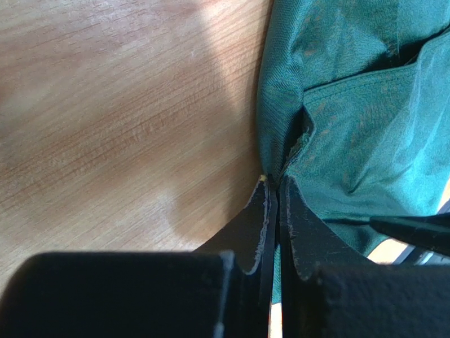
Query: Relative to where the hand is now, is the cloth at <404, 8> left or right? Reply in plain English.
Result: The cloth at <404, 8> lies to the gripper's right.
Query: How far in front of the tool tip does the cloth at <404, 8> sit along the approach axis, ignoring sideways offset in cm? Reply in plain English.
Result: The remaining forward travel before the fingers are even with the cloth at <404, 8> is 9 centimetres.
